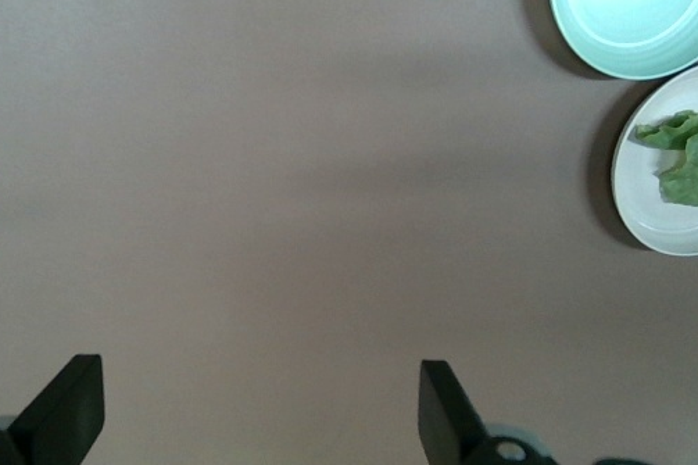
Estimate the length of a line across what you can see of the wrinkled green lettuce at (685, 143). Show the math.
Actual size: about 9.8 cm
Endpoints: (685, 111), (685, 204)
Size in the image = 204 - 111 = 93 px
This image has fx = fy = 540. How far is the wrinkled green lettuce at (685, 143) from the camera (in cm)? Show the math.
Depth = focal length * actual size / size in the image = 540 * 9.8 / 93 = 56.9 cm
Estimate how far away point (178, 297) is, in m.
0.536
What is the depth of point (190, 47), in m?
0.471
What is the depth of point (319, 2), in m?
0.472
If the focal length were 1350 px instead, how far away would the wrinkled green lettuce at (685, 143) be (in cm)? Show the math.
Depth = focal length * actual size / size in the image = 1350 * 9.8 / 93 = 142.3 cm
